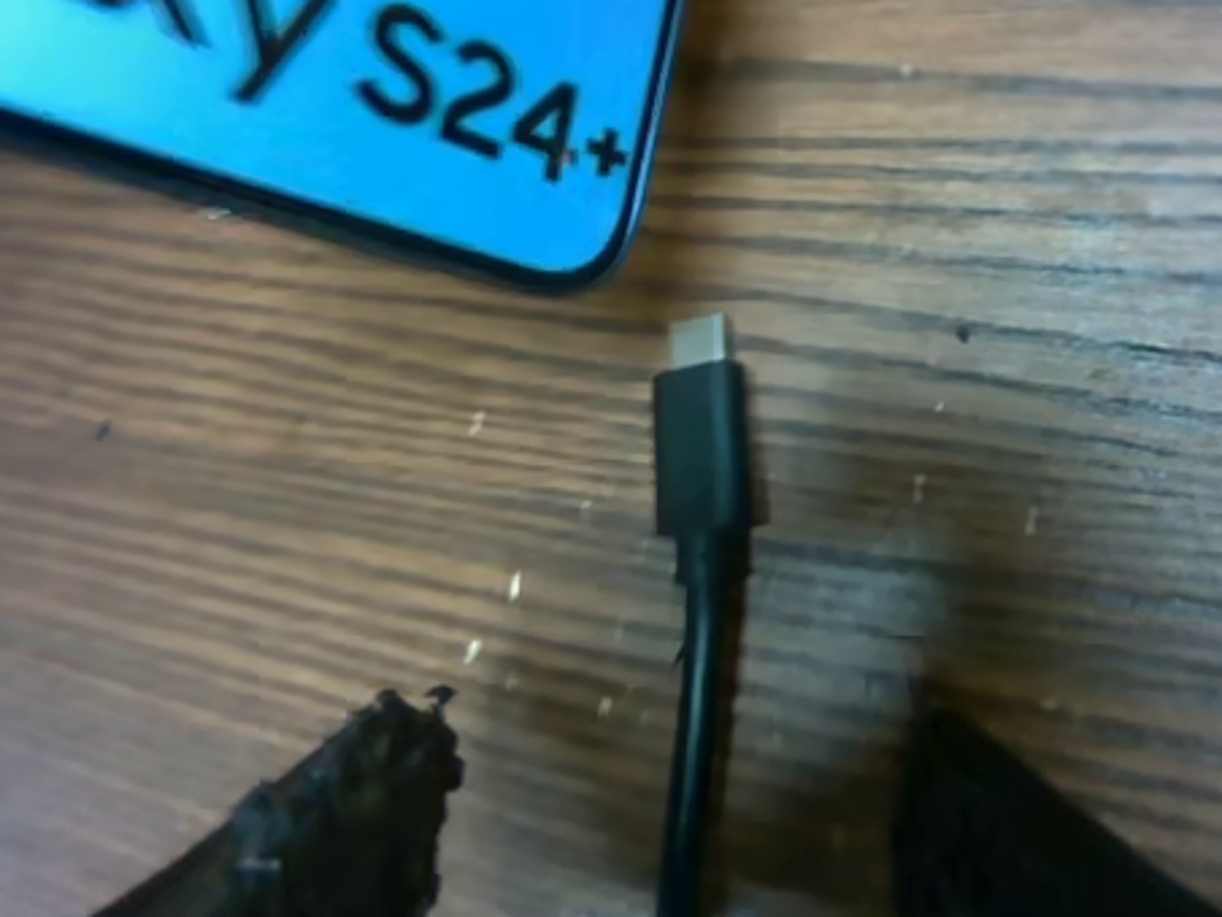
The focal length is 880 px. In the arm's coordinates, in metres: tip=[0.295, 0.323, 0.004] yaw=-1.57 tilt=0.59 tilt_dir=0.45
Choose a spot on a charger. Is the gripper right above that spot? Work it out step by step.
Charger: at (693, 631)
Going straight down, the gripper lands at: (708, 725)
Error right in the picture ≈ -0.002 m
Error up in the picture ≈ 0.011 m
Picture right, in the arm's axes = (cos(yaw), sin(yaw)) = (cos(-1.57), sin(-1.57)) = (0.001, -1.000)
Picture up, in the arm's axes = (-sin(yaw), cos(yaw)) = (1.000, 0.001)
Move = error right × picture right + error up × picture up = -0.002 × (0.001, -1.000) + 0.011 × (1.000, 0.001) = (0.011, 0.002) m
Target = tip + move = (0.295, 0.323) + (0.011, 0.002) = (0.306, 0.325) m
Distance to move = √(0.011² + 0.002²) = 0.011 m
Lined up (within 0.02 m)? 0.011 < 0.02, so yes
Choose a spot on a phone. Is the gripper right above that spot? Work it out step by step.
Phone: at (236, 55)
Going straight down, the gripper lands at: (708, 725)
Error right in the picture ≈ -0.018 m
Error up in the picture ≈ 0.057 m
Picture right, in the arm's axes = (cos(yaw), sin(yaw)) = (cos(-1.57), sin(-1.57)) = (0.001, -1.000)
Picture up, in the arm's axes = (-sin(yaw), cos(yaw)) = (1.000, 0.001)
Move = error right × picture right + error up × picture up = -0.018 × (0.001, -1.000) + 0.057 × (1.000, 0.001) = (0.057, 0.018) m
Target = tip + move = (0.295, 0.323) + (0.057, 0.018) = (0.352, 0.341) m
Distance to move = √(0.057² + 0.018²) = 0.060 m
Lined up (within 0.02 m)? 0.060 ≥ 0.02, so no
